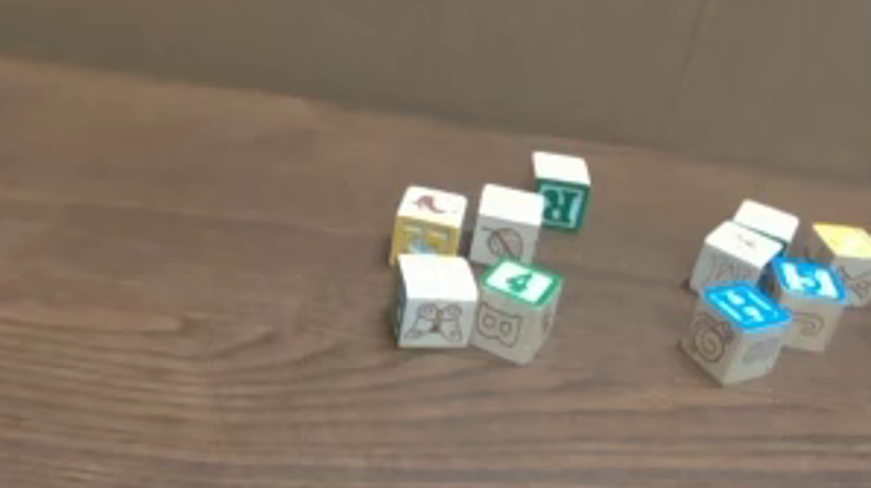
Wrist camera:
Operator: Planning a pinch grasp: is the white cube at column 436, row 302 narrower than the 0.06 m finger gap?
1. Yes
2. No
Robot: 1
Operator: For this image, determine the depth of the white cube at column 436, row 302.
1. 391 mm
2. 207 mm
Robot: 1
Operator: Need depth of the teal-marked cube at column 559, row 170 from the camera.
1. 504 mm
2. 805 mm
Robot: 1
